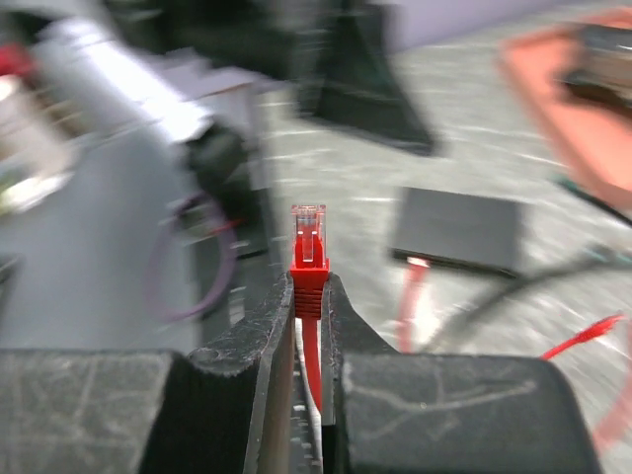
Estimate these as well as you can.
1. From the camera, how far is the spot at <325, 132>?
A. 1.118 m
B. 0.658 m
B
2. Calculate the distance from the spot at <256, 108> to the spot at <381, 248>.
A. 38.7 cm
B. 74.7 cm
A
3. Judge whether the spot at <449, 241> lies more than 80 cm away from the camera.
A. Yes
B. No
B
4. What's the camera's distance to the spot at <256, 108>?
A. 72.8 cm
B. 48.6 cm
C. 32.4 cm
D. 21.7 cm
A
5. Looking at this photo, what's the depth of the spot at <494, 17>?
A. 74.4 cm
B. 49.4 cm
A
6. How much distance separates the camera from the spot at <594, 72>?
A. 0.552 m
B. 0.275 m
A
